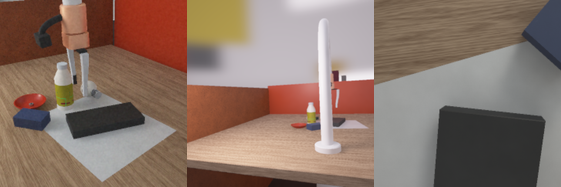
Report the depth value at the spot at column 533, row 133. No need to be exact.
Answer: ~21 centimetres
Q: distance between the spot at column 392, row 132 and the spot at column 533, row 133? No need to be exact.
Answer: ~13 centimetres
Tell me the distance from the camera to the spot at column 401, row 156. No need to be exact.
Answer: ~25 centimetres
